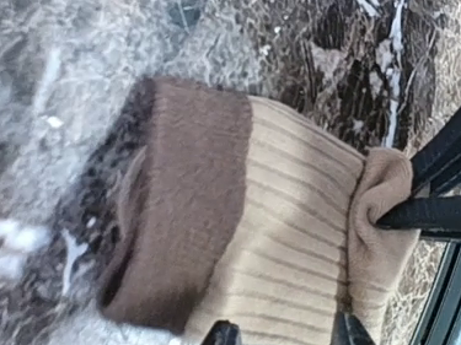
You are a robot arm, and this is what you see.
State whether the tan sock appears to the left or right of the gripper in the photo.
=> left
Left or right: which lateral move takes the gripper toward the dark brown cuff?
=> left
